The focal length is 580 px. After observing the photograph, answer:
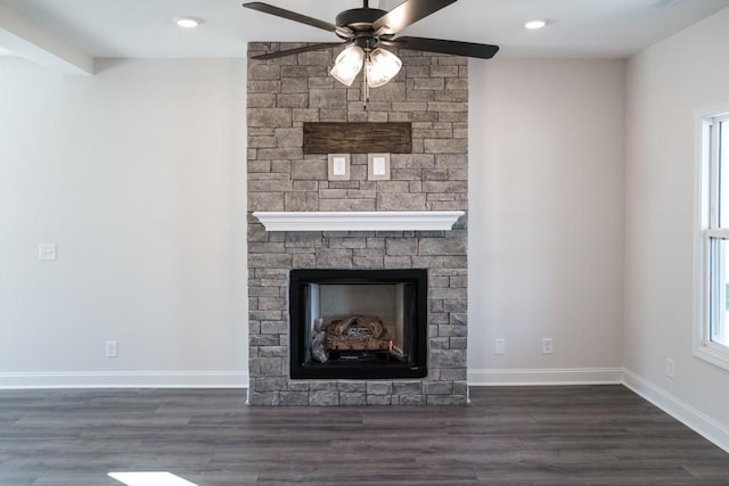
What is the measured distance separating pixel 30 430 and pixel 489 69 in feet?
12.8

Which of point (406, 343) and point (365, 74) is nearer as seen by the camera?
point (365, 74)

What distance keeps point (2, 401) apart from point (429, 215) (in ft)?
10.6

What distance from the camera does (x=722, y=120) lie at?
3297 mm

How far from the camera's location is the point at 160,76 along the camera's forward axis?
426cm

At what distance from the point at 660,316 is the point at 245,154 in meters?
3.12

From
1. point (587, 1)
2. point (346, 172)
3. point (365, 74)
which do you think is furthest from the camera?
point (346, 172)

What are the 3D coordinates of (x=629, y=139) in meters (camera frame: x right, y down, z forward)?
(1.96, -0.77, 4.26)

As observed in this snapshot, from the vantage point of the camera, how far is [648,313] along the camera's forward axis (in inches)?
158

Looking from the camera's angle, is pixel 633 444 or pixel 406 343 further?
pixel 406 343

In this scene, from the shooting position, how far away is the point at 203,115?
168 inches

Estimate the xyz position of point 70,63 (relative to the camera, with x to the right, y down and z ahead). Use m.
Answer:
(-2.01, -1.23, 3.93)

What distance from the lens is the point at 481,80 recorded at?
4.29 m

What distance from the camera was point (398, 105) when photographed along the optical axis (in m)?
3.91

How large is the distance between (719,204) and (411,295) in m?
1.96

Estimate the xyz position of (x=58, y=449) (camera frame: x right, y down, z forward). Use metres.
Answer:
(-1.70, 1.15, 3.20)

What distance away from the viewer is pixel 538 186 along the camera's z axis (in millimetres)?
4324

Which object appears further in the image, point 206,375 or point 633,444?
point 206,375

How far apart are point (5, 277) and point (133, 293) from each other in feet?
3.12

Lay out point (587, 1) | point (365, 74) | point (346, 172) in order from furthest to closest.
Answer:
1. point (346, 172)
2. point (587, 1)
3. point (365, 74)

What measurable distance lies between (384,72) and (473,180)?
1984 millimetres

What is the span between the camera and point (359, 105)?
3.91 metres

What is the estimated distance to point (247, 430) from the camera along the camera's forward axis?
3457 millimetres
